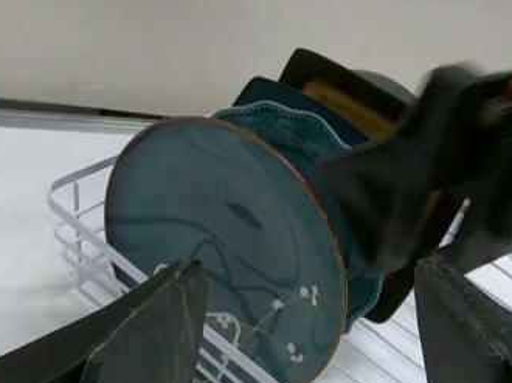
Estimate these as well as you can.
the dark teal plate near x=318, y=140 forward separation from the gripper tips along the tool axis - 9.2 inches
